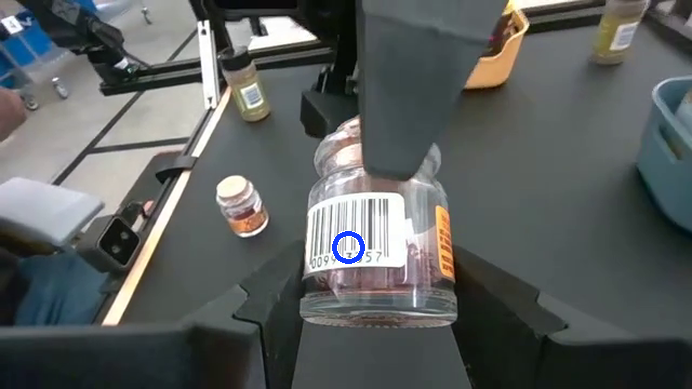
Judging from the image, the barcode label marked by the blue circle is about 2.6 cm long.
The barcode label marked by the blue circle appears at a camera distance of 8.2 cm.
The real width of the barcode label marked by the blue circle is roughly 1.8 cm.
